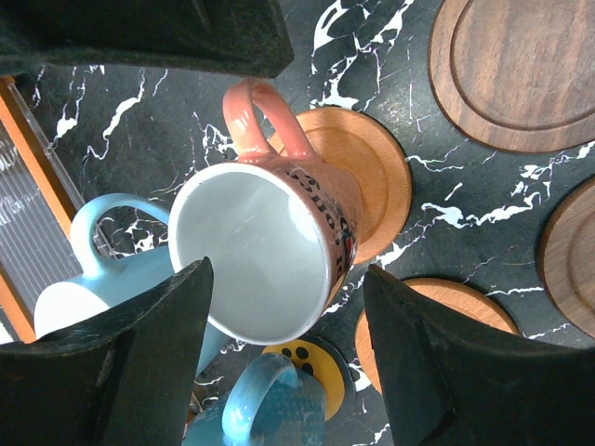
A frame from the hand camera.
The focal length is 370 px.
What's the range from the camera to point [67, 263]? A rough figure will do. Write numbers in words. Thirty-four centimetres.
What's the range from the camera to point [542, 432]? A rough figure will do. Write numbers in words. Five centimetres.
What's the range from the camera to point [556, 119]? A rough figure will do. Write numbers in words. Fifteen centimetres.
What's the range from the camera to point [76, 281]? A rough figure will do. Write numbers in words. Seventeen centimetres.
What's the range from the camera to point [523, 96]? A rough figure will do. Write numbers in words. Fifteen centimetres.
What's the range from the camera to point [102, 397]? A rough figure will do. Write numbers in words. Seven centimetres.
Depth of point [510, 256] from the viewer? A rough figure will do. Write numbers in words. Eighteen centimetres.
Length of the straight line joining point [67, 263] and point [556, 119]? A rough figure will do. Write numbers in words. Thirty-eight centimetres.
